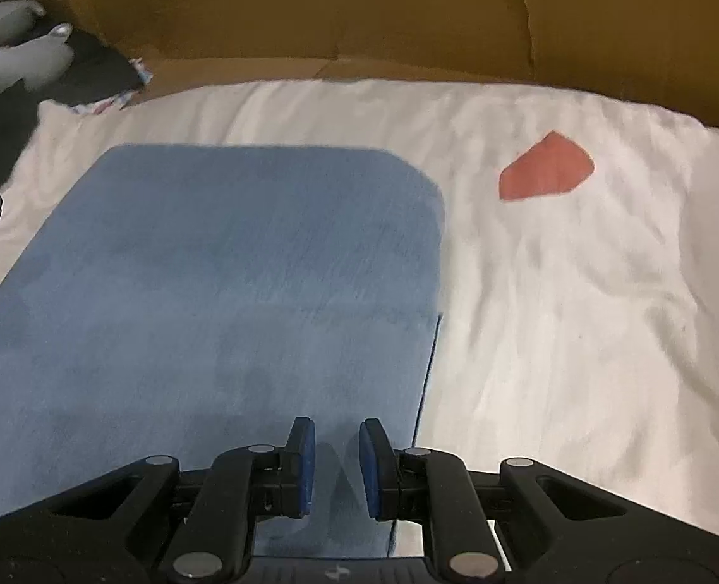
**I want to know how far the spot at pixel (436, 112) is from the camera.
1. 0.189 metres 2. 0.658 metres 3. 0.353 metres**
3

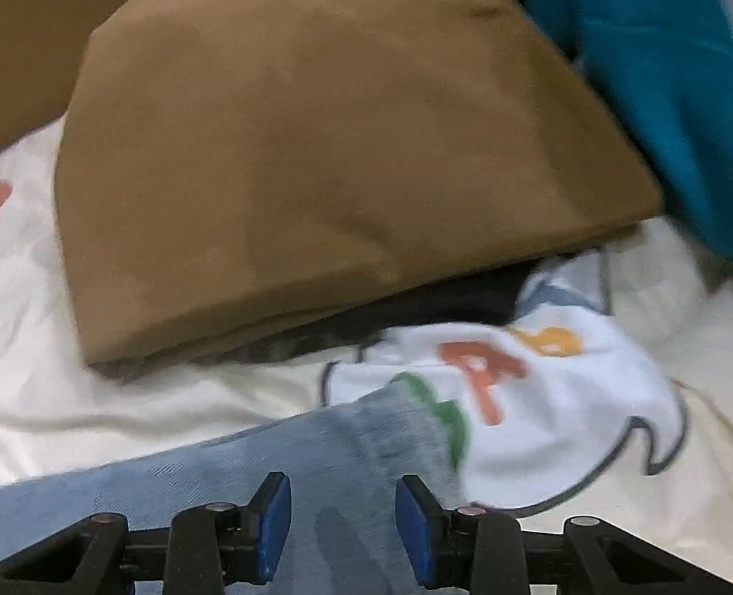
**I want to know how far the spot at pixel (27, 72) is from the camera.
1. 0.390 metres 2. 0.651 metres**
1

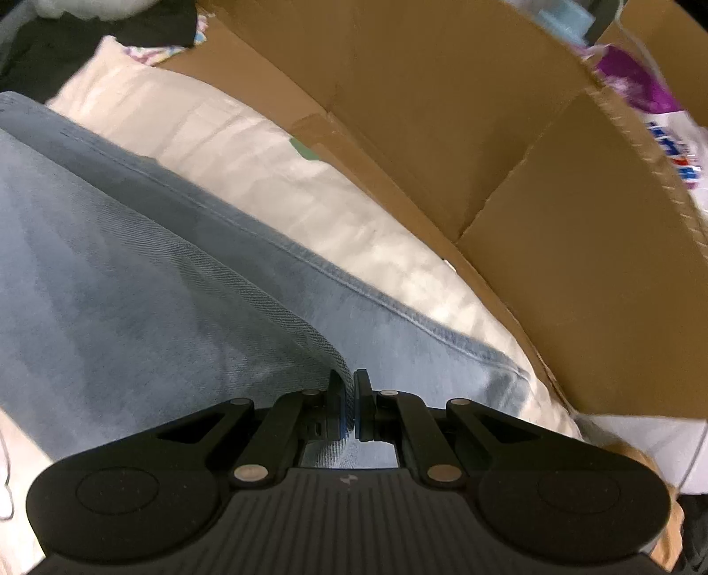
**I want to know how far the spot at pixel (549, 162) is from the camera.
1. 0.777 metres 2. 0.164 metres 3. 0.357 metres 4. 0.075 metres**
2

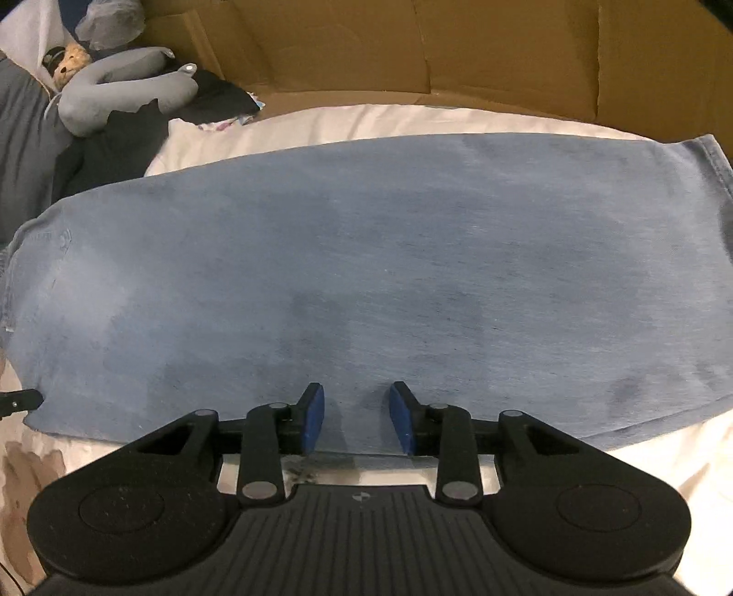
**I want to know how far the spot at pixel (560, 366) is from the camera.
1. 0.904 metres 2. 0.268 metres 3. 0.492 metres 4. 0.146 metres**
4

